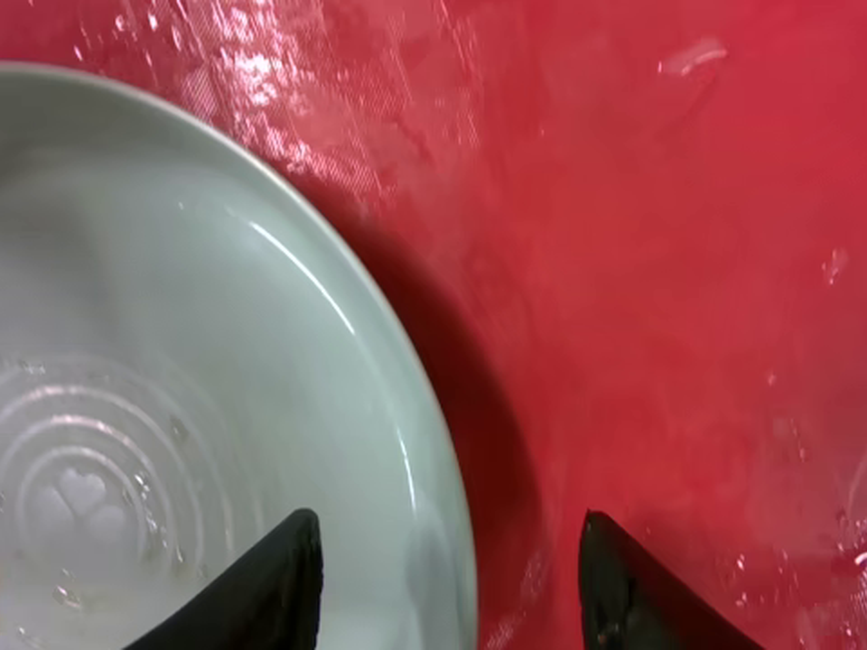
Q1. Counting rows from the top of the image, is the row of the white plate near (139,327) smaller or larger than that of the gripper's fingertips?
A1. smaller

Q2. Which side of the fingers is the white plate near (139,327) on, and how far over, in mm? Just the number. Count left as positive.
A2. 64

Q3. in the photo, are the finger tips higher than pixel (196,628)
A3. yes

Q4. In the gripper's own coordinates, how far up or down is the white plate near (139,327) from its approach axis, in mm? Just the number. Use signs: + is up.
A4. 20

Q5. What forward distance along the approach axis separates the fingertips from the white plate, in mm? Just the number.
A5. 36

